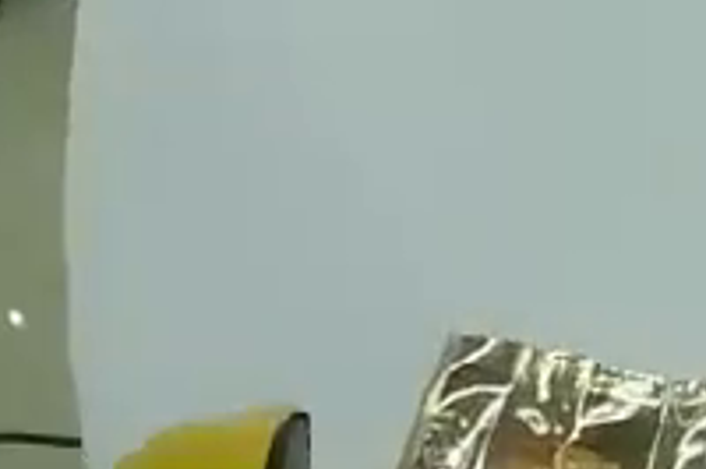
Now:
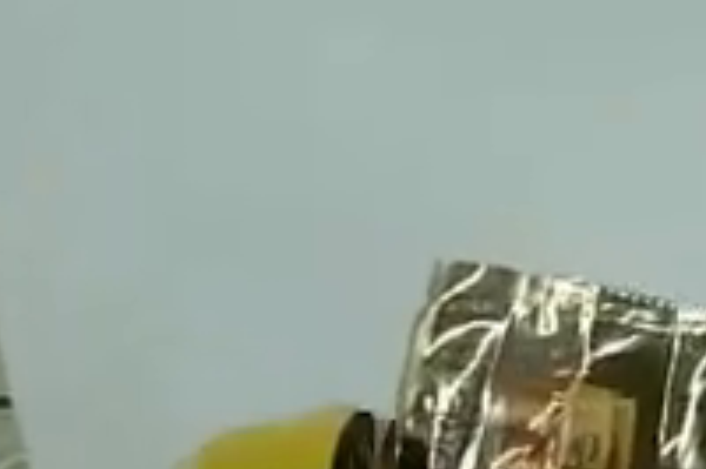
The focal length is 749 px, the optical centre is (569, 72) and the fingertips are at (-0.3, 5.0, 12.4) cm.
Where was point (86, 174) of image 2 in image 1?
[152, 240]
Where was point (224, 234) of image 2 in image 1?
[272, 298]
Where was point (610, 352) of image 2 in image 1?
[601, 420]
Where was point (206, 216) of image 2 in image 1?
[258, 282]
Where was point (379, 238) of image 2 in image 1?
[409, 302]
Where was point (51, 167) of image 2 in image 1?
[120, 231]
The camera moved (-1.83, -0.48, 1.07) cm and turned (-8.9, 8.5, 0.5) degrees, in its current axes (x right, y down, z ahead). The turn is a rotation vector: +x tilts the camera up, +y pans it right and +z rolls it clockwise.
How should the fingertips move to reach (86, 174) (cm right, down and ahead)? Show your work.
Match in image 1: (152, 240)
Lens distortion: too large to triangulate
Estimated depth ≈ 14.7 cm
Right of the camera ≈ -11.3 cm
Down from the camera ≈ 2.4 cm
From the fingertips = (right, down, depth) − fingertips = (-11.3, 2.4, 14.7) − (-0.3, 5.0, 12.4) = (-11.0, -2.6, 2.3) cm
Between the fingers? no
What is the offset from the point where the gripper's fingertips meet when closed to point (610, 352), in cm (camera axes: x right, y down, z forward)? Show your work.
Match in image 1: (601, 420)
Lens distortion: large, but it mostly cancels out here
Without the rotation = (601, 420) rotated by (8.9, -8.5, -0.5) degrees = (493, 288)
Parallax in x = 493 − 610 = -117 px
Pixels from centre = 493 − 569 = -76 px
Depth = (focal length × move right − pixels from centre × move ahead) ÷ parallax = (749 × (-1.83) − (-76) × 1.07) ÷ (-117) = (-1370.67 − (-81.32)) ÷ (-117) = -1289.35 ÷ (-117) = 11.0 cm
Right of the camera ≈ 0.6 cm
Down from the camera ≈ 4.3 cm
From the fingertips = (right, down, depth) − fingertips = (0.6, 4.3, 11.0) − (-0.3, 5.0, 12.4) = (0.9, -0.7, -1.4) cm
Between the fingers? yes
